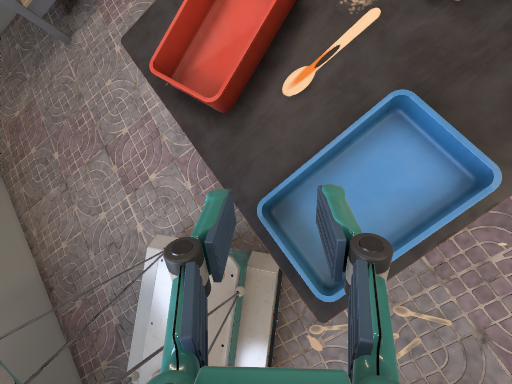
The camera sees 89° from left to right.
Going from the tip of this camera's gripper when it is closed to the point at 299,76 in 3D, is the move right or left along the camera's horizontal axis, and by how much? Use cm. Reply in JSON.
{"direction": "right", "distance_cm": 5.0}

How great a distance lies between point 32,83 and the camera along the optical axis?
1.564 metres

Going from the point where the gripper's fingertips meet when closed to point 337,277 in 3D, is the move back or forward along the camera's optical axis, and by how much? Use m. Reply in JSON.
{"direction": "back", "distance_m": 0.024}

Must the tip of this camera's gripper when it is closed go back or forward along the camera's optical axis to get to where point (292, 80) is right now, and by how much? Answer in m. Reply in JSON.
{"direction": "forward", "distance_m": 0.230}

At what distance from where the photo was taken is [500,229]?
0.779 metres

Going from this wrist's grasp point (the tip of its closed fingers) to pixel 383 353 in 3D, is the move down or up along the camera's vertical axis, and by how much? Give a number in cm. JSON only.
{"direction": "down", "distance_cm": 2.9}

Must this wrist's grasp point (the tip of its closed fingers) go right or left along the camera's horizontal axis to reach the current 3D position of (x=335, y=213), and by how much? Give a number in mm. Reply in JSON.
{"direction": "right", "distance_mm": 25}

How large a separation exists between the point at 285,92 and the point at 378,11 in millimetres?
154

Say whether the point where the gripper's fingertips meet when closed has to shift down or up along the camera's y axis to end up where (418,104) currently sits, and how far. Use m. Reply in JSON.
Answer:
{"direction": "up", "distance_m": 0.107}

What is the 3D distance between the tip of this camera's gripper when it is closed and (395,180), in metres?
0.232

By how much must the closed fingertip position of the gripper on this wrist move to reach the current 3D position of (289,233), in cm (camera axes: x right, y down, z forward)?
(3.3, 3.9, 20.3)

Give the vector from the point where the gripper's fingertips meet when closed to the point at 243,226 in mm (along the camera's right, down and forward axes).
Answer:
(-59, 121, 897)

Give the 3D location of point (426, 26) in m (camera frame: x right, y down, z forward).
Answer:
(0.209, -0.203, 0.321)

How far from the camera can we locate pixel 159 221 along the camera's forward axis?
1159mm

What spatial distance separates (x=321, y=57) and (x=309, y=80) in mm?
35

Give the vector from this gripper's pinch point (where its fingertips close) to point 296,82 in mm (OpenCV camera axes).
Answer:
(46, -166, 229)

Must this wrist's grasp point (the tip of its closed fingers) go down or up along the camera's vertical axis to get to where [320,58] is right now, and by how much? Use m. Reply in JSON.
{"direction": "up", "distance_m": 0.196}

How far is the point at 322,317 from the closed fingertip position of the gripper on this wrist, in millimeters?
239

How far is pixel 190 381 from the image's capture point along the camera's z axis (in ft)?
0.204
